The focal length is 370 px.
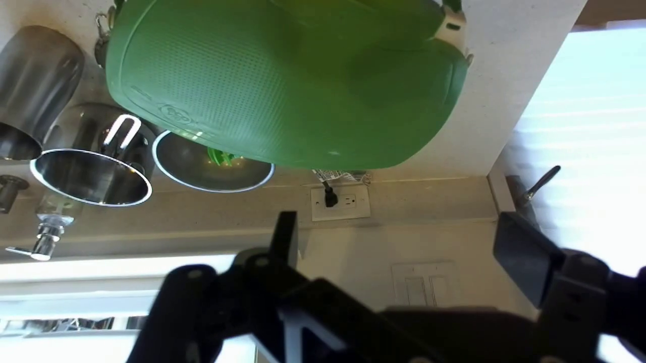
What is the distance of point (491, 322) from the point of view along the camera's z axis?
9.1 centimetres

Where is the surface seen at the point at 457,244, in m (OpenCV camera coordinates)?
(0.262, 0.122, 0.734)

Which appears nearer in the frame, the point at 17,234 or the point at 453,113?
the point at 453,113

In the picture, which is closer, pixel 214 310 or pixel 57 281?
pixel 214 310

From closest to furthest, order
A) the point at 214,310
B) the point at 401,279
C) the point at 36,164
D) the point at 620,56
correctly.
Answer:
the point at 214,310 < the point at 36,164 < the point at 401,279 < the point at 620,56

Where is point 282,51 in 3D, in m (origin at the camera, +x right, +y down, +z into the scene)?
(-0.028, -0.087, 0.245)

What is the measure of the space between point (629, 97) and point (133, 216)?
1.205m

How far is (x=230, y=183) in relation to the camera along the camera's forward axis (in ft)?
2.214

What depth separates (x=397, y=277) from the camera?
71.3 cm

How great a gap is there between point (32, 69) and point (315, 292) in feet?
1.762

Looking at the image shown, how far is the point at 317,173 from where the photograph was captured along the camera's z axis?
74.1cm

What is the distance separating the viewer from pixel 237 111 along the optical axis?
280 millimetres

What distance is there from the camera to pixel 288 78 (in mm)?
255

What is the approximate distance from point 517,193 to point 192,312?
864 millimetres

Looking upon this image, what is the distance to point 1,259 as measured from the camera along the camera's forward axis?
78.8cm

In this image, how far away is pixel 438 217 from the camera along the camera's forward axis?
76.3cm

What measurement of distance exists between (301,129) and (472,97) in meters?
0.408

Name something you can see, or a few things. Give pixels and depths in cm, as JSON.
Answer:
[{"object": "lid", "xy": [283, 86], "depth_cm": 26.0}]
